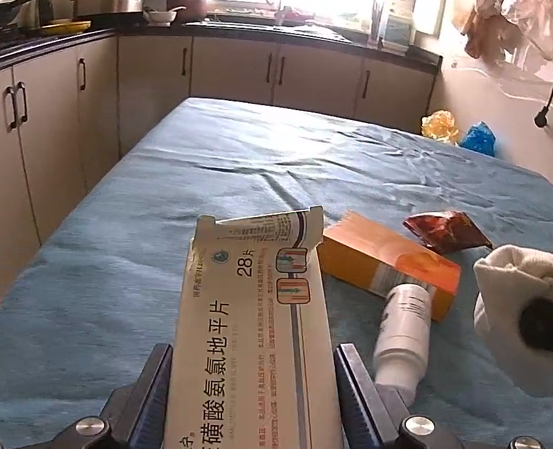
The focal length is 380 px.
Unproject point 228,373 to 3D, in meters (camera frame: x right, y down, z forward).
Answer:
(-0.014, 0.044, 0.105)

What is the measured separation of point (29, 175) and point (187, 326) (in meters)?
1.20

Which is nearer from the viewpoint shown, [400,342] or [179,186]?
[400,342]

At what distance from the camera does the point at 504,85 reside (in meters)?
0.97

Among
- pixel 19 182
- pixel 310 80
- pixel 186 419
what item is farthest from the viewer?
pixel 310 80

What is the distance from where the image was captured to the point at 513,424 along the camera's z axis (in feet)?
0.55

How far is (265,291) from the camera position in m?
0.13

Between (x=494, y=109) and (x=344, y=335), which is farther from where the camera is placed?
(x=494, y=109)

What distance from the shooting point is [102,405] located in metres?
0.15

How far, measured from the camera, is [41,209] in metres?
1.12

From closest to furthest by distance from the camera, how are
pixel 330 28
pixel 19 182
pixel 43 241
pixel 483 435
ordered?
pixel 483 435
pixel 19 182
pixel 43 241
pixel 330 28

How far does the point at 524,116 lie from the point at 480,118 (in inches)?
10.37

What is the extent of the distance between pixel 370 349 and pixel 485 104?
119.1 cm

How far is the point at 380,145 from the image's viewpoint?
536mm

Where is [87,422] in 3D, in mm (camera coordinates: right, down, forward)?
(-44, 46, 71)

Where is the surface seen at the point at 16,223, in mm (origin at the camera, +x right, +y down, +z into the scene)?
(-808, -18, 982)

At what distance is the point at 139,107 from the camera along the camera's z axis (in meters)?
1.64

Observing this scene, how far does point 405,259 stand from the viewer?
0.820 ft

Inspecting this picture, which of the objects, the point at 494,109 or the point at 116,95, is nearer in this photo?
the point at 494,109

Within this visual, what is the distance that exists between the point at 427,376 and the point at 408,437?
14.4cm

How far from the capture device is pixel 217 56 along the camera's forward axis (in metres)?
1.52

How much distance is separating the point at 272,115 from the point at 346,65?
1.13m

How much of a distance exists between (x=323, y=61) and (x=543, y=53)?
0.99 m
